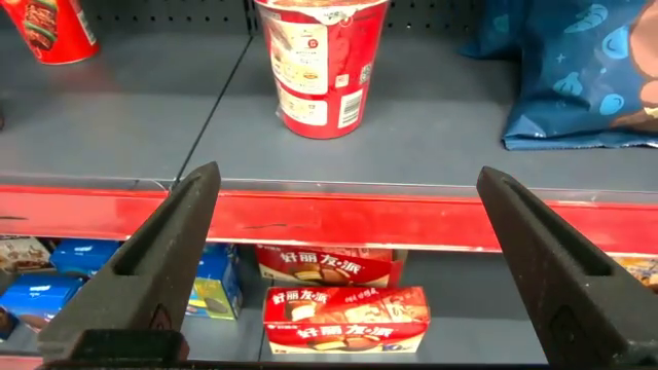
Please identify which of point (438,209) and point (178,53) is nearest the camera.
Answer:
point (438,209)
Please identify which of point (60,135) and the blue bag at pixel (576,71) is nearest the camera.
Answer:
the blue bag at pixel (576,71)
Please identify which of point (230,282) and point (617,57) is nearest the camera.
Answer:
point (617,57)
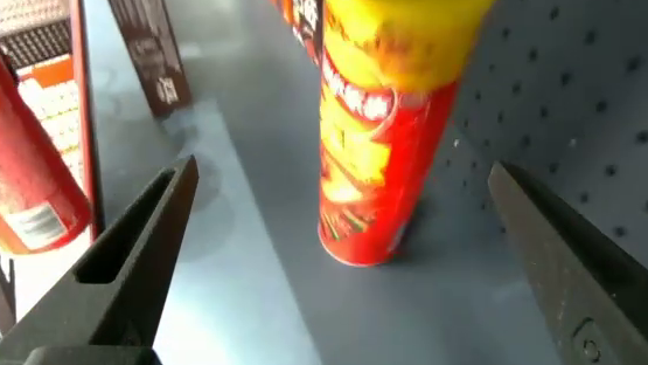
Please identify which of the can at pixel (385,123) and point (368,50) is nearest the camera.
Answer:
point (368,50)
Please identify which of point (514,194) and point (564,307) is nearest the camera.
Answer:
point (564,307)
Please identify which of point (32,200) and point (111,247) is nearest the camera.
Answer:
point (111,247)
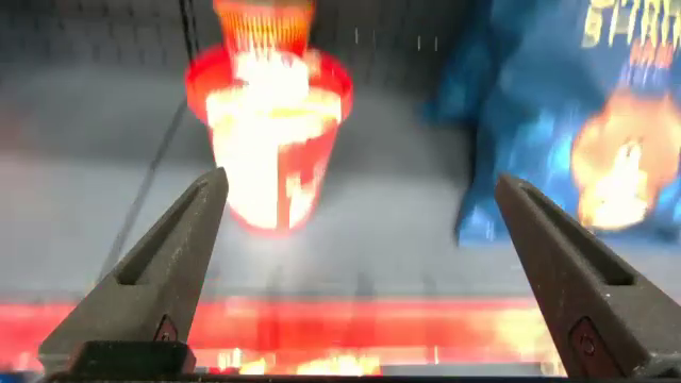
Please identify which of point (235,163) and the noodle bowl at pixel (270,127) is nearest the camera.
Answer:
the noodle bowl at pixel (270,127)
Please identify which of point (52,355) and point (26,246) is nearest the camera.
Answer:
point (52,355)
